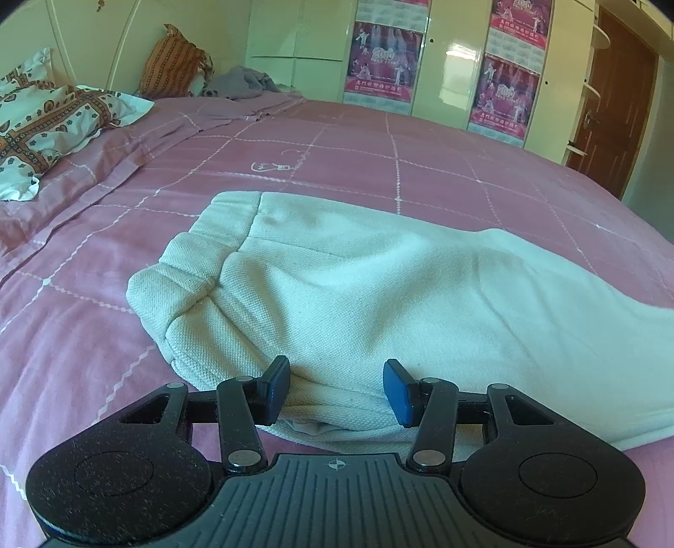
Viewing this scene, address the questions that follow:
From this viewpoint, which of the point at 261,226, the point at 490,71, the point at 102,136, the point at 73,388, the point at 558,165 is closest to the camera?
the point at 73,388

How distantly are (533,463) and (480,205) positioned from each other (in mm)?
451

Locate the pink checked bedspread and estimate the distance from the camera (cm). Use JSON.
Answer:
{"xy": [378, 168], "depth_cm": 47.6}

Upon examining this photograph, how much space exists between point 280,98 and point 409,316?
114.1 cm

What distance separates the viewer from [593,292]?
0.28 metres

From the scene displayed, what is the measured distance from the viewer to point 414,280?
0.22 meters

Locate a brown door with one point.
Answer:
[611,109]

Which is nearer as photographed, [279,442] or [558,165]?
[279,442]

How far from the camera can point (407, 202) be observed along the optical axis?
396 mm

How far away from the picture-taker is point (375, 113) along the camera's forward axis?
41.21 inches

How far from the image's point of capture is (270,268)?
20.2 cm

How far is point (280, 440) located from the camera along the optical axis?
5.22 inches

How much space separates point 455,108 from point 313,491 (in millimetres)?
2007

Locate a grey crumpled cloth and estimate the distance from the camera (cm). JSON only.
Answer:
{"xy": [248, 81], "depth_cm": 95.0}

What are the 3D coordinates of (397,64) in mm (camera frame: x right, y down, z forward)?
(347, -1289, 1436)

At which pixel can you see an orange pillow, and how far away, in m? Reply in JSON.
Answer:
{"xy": [177, 63], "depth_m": 0.688}

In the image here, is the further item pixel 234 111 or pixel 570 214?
pixel 234 111

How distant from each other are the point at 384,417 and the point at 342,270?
0.364 feet

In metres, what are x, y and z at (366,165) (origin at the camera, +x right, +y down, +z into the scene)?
(0.048, -0.201, 0.478)

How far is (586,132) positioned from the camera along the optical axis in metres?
1.76

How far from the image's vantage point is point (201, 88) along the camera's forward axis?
2.758 feet
